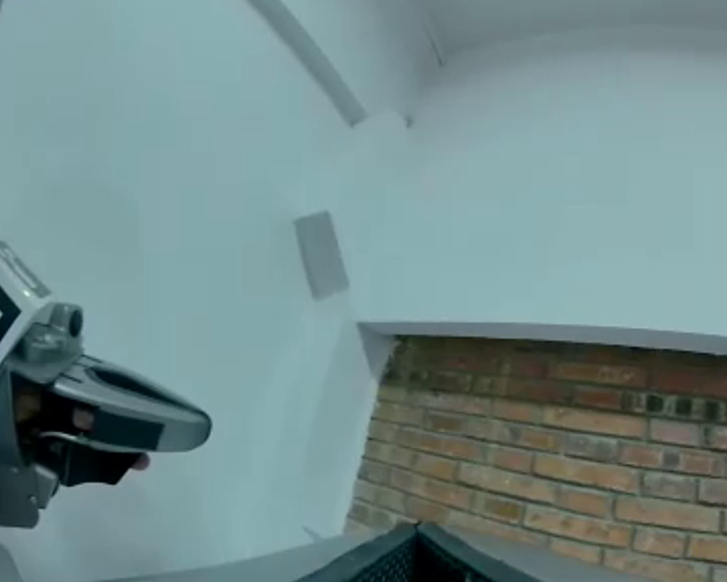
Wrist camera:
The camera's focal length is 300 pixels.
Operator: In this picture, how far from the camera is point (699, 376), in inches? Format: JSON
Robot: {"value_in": 15.8}
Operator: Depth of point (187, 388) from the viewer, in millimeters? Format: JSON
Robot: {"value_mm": 623}
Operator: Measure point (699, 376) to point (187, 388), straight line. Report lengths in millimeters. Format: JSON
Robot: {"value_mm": 1123}
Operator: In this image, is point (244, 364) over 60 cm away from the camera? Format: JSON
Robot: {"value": true}
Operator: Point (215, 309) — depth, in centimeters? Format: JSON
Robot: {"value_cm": 71.4}
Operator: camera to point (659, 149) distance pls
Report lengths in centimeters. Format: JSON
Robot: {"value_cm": 58.2}
